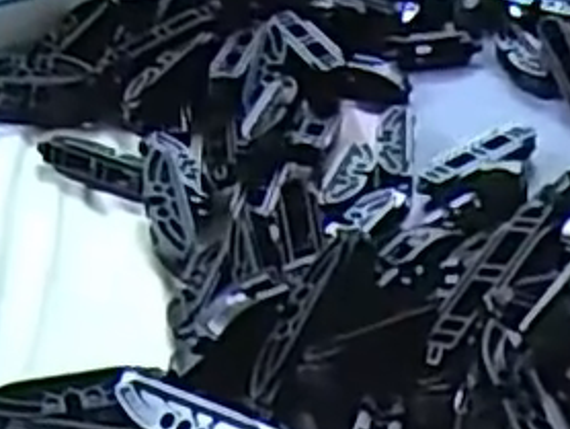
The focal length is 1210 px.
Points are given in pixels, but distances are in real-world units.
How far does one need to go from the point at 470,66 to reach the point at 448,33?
33 millimetres

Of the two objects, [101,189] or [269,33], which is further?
[269,33]

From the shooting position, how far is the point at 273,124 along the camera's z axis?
0.61 m

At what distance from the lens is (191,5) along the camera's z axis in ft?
2.44

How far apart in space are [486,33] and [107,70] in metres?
0.24

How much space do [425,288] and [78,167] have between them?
0.24 meters

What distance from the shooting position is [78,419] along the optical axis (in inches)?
17.82

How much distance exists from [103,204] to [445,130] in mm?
196

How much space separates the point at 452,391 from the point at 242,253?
0.493 feet

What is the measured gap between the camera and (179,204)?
22.33 inches

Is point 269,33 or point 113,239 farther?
point 269,33

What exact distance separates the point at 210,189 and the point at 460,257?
16.6 cm

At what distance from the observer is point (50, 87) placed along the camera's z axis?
26.40 inches

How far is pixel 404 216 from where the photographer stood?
59.2cm

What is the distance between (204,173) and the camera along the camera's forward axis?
0.61 metres

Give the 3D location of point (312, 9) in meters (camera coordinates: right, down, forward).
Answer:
(0.016, -0.124, 0.747)

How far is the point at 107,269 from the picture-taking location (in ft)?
1.86

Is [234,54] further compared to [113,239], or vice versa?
[234,54]

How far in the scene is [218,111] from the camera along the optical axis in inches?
26.00

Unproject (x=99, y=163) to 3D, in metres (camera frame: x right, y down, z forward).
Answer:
(-0.098, -0.027, 0.637)

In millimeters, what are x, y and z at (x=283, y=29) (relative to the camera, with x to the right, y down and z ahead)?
(-1, -105, 697)
